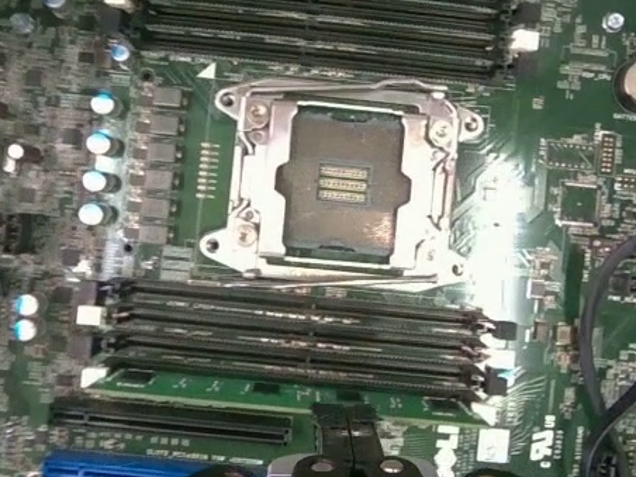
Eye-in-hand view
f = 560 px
Input: What's the z-distance of pixel x=9, y=266 from the camera?
Output: 21.2 cm.
Input: please estimate depth for pixel x=83, y=100
Output: 21.0 cm.
Input: Need depth of pixel x=324, y=189 from the camera.
Output: 21.0 cm.
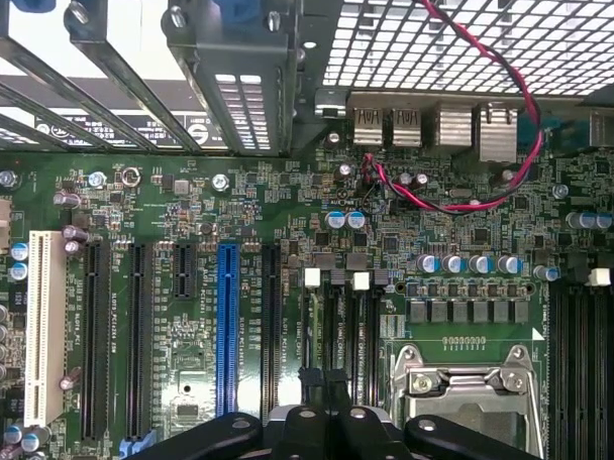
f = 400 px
Input: What's the z-distance of pixel x=378, y=220 from the camera?
Output: 19.6 cm.
Input: please estimate depth for pixel x=149, y=280
Output: 18.7 cm.
Input: Need depth of pixel x=31, y=125 from the camera.
Output: 14.9 cm.
